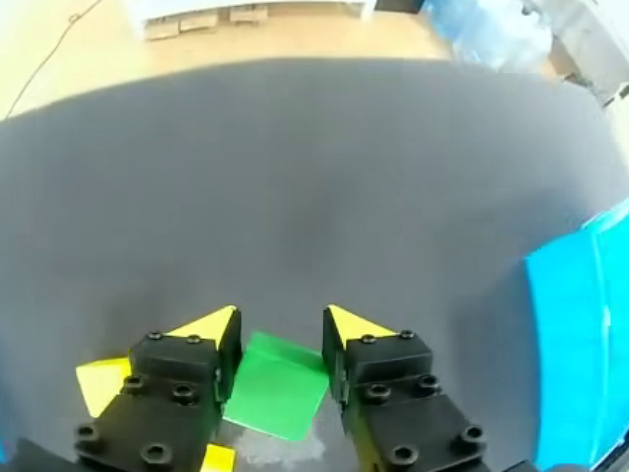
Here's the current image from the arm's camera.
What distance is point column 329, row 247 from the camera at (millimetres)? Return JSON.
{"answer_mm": 177}
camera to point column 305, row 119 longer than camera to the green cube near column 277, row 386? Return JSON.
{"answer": true}
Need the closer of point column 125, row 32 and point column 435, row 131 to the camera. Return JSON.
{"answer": "point column 435, row 131"}
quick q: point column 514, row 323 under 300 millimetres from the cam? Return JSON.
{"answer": true}
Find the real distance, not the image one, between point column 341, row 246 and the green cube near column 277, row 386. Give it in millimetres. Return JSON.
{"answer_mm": 96}
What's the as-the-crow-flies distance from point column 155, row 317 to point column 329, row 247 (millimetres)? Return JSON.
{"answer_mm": 109}
